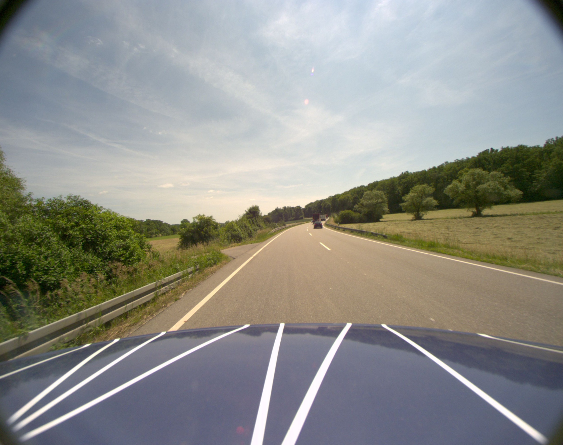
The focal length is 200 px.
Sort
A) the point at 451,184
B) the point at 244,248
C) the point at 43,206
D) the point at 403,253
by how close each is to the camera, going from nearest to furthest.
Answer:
1. the point at 43,206
2. the point at 403,253
3. the point at 244,248
4. the point at 451,184

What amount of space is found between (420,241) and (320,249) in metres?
5.58

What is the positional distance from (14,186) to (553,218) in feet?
243

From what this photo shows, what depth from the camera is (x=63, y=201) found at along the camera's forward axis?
22.8 feet

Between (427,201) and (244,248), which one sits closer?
(244,248)

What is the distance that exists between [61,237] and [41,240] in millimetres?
979

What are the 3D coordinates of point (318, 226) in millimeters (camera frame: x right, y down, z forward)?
(7173, 429, 38960)

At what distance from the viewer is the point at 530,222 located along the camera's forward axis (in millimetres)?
30628

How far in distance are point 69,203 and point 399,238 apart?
1639 centimetres

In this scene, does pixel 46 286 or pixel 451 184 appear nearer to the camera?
pixel 46 286

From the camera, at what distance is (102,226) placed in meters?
7.38

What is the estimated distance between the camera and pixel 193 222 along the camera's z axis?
750 inches

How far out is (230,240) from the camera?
23721 millimetres

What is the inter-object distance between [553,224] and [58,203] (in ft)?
166

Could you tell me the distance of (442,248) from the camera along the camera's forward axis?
30.9ft

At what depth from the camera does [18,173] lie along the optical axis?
19.1 m

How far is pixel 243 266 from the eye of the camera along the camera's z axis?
781 cm

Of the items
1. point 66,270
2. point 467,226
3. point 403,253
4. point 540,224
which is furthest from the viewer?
point 467,226

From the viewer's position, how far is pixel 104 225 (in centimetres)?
757

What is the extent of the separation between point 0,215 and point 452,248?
51.5 ft

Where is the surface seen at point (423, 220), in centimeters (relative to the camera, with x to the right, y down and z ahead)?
(4354, -133, 6092)

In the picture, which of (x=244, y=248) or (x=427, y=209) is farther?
(x=427, y=209)

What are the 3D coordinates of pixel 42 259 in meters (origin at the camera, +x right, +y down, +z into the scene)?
(-6.34, 0.93, 5.22)
